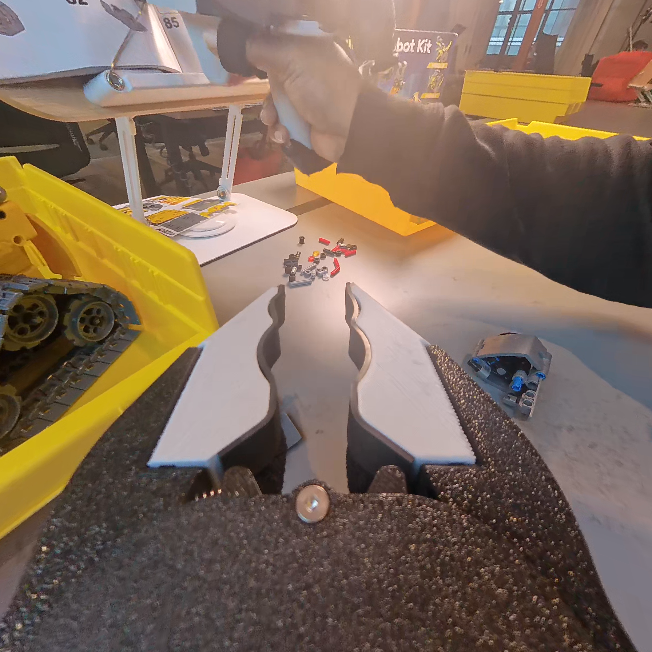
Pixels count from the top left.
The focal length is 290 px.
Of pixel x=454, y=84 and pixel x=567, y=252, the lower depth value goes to pixel x=567, y=252.
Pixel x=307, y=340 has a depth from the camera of 0.257 m.
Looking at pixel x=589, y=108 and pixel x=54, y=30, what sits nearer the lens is pixel x=54, y=30.
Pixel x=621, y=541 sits 0.161 m from the camera.
